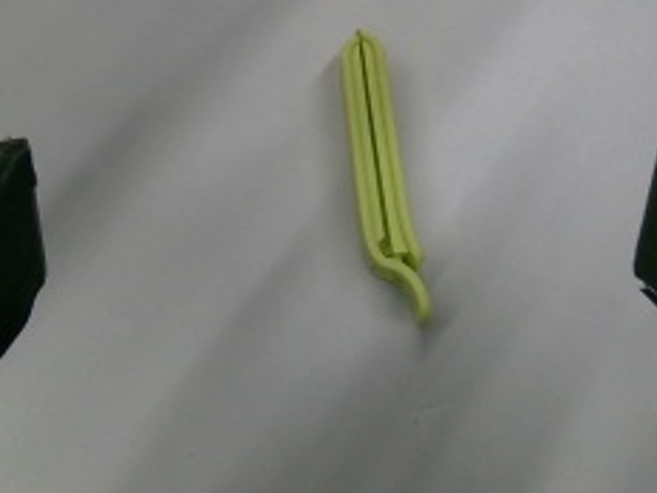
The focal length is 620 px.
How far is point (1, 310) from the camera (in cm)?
8.1
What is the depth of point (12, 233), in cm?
8.3
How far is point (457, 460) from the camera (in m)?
0.12
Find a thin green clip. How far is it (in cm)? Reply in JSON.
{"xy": [395, 250], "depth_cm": 12.8}
